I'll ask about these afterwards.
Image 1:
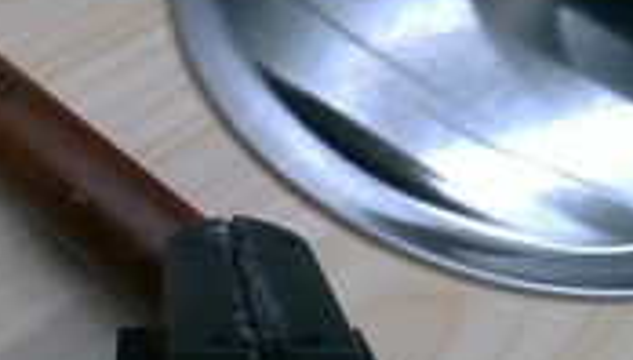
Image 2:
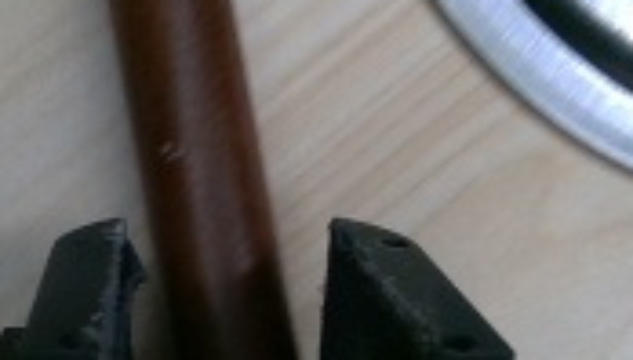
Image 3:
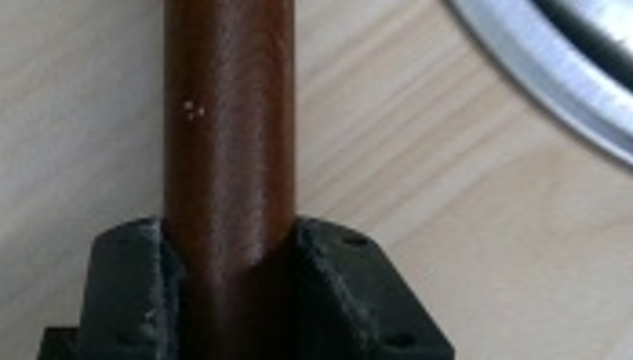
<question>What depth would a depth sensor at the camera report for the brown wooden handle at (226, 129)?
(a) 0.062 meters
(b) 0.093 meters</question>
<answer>(b)</answer>
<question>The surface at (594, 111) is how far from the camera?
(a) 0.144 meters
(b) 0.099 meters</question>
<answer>(a)</answer>
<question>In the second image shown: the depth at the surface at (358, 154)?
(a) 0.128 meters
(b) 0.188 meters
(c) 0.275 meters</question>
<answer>(a)</answer>
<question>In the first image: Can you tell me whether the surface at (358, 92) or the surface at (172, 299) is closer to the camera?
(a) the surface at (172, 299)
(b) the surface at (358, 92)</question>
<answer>(a)</answer>
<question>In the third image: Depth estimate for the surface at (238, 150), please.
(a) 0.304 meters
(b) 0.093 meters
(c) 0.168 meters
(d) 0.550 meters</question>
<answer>(b)</answer>
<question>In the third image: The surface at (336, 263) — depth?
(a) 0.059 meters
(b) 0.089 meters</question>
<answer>(b)</answer>
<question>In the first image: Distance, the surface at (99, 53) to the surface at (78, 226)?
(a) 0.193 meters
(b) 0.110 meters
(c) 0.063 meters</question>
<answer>(c)</answer>
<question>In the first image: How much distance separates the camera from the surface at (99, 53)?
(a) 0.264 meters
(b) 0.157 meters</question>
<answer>(b)</answer>
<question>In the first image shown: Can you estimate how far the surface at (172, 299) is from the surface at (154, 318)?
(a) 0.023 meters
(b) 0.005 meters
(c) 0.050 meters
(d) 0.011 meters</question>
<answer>(a)</answer>
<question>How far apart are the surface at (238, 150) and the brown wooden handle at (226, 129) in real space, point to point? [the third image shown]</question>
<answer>0.003 meters</answer>
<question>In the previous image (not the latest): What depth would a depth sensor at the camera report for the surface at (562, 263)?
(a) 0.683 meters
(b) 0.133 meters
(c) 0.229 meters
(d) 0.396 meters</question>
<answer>(b)</answer>
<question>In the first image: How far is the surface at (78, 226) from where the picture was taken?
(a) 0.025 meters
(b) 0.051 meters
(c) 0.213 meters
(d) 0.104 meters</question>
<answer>(d)</answer>
